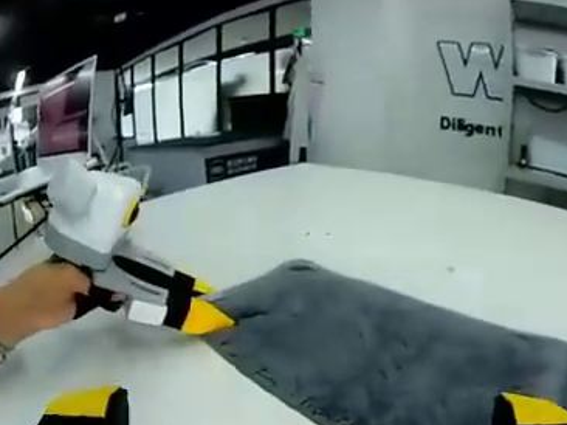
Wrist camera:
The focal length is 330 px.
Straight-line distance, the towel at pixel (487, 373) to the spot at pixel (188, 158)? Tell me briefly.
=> Around 2.43m.
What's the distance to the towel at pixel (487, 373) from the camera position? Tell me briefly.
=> Close to 0.20m.
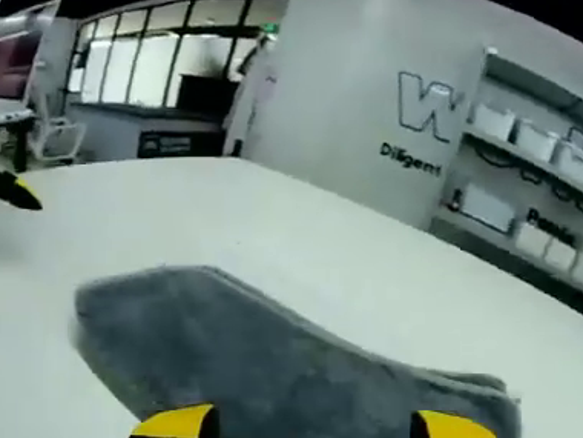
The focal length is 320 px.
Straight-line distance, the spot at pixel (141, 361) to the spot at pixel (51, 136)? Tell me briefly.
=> Around 2.44m.
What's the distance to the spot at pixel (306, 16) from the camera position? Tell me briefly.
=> Close to 2.45m.
